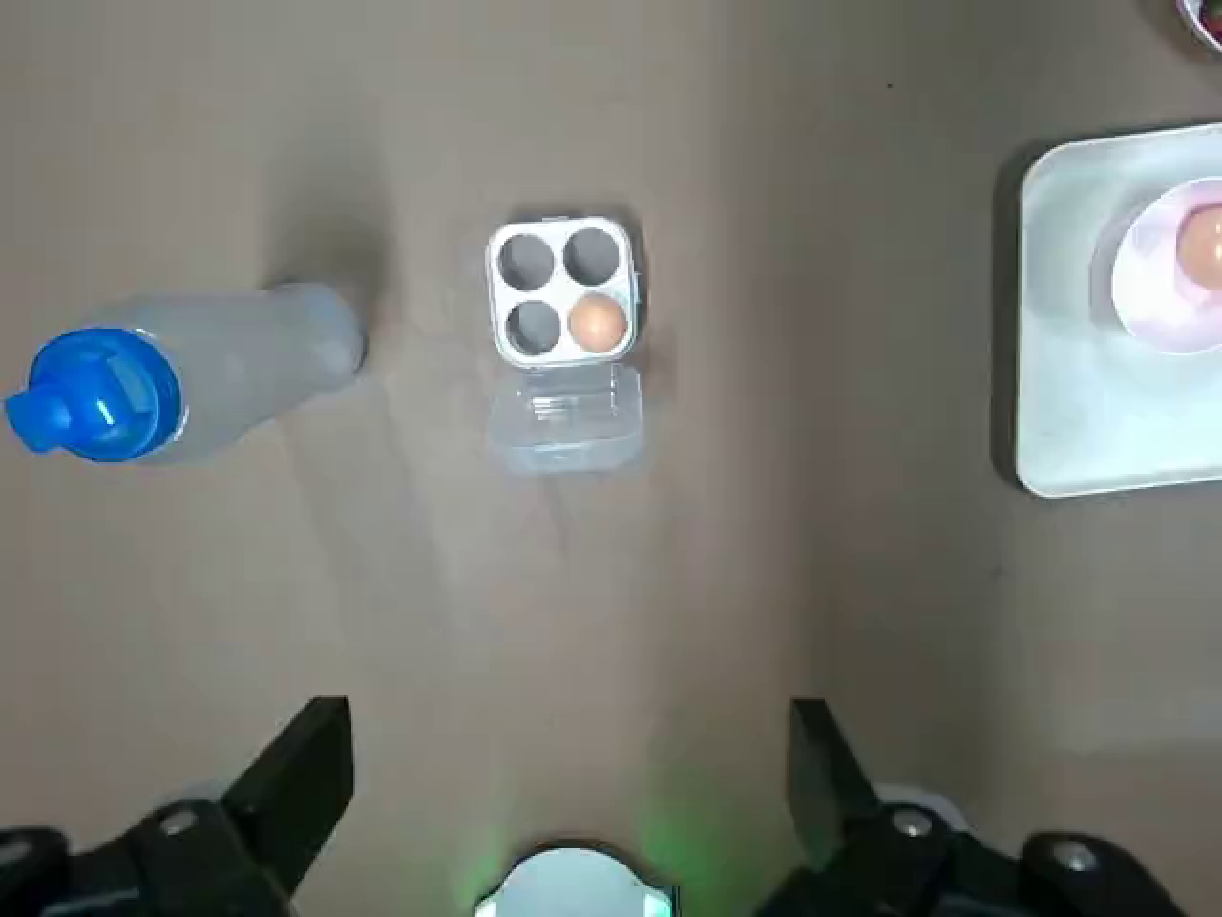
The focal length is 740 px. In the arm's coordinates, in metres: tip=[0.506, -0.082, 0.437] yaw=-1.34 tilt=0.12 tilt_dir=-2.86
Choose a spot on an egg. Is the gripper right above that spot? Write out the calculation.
Egg: at (596, 319)
Going straight down, the gripper lands at: (607, 417)
Offset right in the image ≈ -0.008 m
Offset up in the image ≈ 0.061 m
Image right, in the arm's axes = (cos(yaw), sin(yaw)) = (cos(-1.34), sin(-1.34)) = (0.229, -0.973)
Image up, in the arm's axes = (-sin(yaw), cos(yaw)) = (0.973, 0.229)
Move = offset right × image right + offset up × image up = -0.008 × (0.229, -0.973) + 0.061 × (0.973, 0.229) = (0.058, 0.022) m
Goal = tip + move = (0.506, -0.082) + (0.058, 0.022) = (0.564, -0.060) m
Length of the move = √(0.058² + 0.022²) = 0.062 m
Lined up (within 0.02 m)? 0.062 ≥ 0.02, so no
